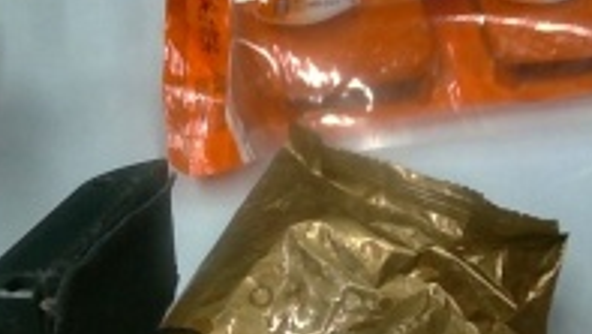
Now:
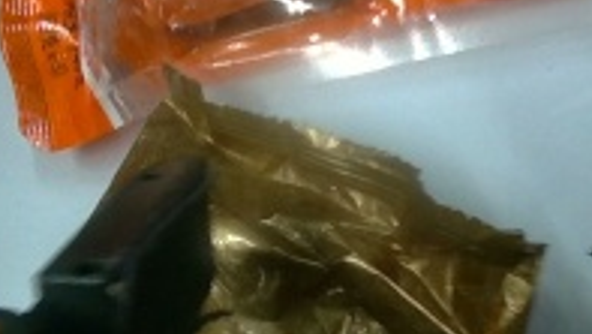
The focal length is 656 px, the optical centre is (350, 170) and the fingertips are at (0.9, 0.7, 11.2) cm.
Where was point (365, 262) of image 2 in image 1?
[444, 250]
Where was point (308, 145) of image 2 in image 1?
[399, 179]
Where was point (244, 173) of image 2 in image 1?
[347, 197]
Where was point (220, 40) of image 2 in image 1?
[325, 111]
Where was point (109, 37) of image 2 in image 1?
[244, 100]
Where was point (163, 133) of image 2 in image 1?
[290, 166]
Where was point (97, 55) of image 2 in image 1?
[236, 111]
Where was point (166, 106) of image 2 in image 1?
[287, 150]
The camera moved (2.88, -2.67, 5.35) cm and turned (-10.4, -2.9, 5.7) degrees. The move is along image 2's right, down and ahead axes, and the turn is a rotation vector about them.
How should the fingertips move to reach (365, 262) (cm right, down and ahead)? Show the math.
In image 1: (444, 250)
Lens distortion: small
Without the rotation = (444, 250) rotated by (10.4, 2.9, -5.7) degrees = (479, 119)
Parallax in y = 119 - 262 = -143 px
Pixels from centre = 119 - 170 = -51 px
Depth = (focal length * move down - pixels from centre * move ahead) / parallax = (656 * (-2.67) - (-51) * 5.35) / (-143) = (-1751.52 - (-272.85)) / (-143) = -1478.67 / (-143) = 10.3 cm
Right of the camera = (x - centre x) * depth / focal length = (365 - 350) * 10.3 / 656 = 0.2 cm
Down from the camera = (y - centre y) * depth / focal length = (262 - 170) * 10.3 / 656 = 1.4 cm
Offset = (right, down, depth) - fingertips = (0.2, 1.4, 10.3) - (0.9, 0.7, 11.2) = (-0.7, 0.7, -0.9) cm
Between the fingers? yes
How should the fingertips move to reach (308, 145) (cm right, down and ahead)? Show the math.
In image 1: (399, 179)
Lens distortion: small
Without the rotation = (399, 179) rotated by (10.4, 2.9, -5.7) degrees = (428, 52)
Parallax in x = 428 - 308 = 120 px
Pixels from centre = 428 - 350 = 78 px
Depth = (focal length * move right - pixels from centre * move ahead) / parallax = (656 * 2.88 - 78 * 5.35) / 120 = (1889.28 - 417.3) / 120 = 1471.98 / 120 = 12.3 cm
Right of the camera = (x - centre x) * depth / focal length = (308 - 350) * 12.3 / 656 = -0.8 cm
Down from the camera = (y - centre y) * depth / focal length = (145 - 170) * 12.3 / 656 = -0.5 cm
Offset = (right, down, depth) - fingertips = (-0.8, -0.5, 12.3) - (0.9, 0.7, 11.2) = (-1.7, -1.2, 1.1) cm
Between the fingers? maybe
